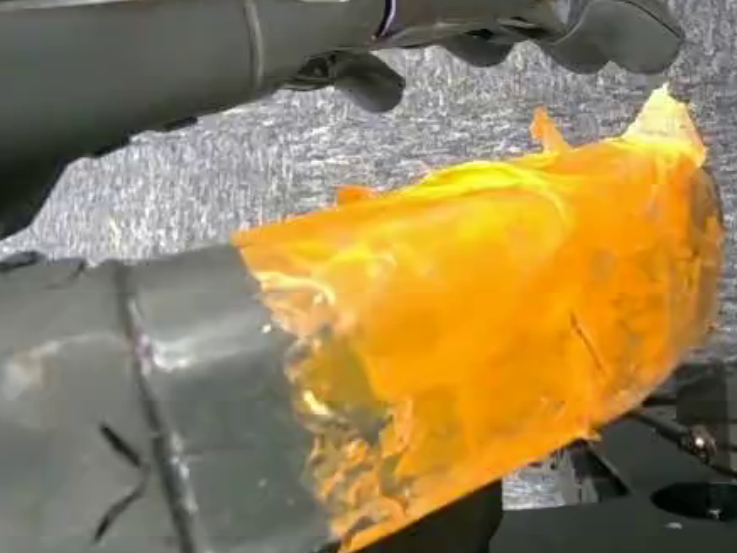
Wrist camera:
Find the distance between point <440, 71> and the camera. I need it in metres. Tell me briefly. Roughly 0.749 metres from the viewpoint.
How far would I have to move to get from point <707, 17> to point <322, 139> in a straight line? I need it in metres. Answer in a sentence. It's about 0.429 metres.
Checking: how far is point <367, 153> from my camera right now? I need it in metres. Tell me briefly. About 0.797 metres from the camera.
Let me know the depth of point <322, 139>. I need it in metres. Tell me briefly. Around 0.832 metres.
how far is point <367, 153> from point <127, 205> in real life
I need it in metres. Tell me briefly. Approximately 0.364 metres.
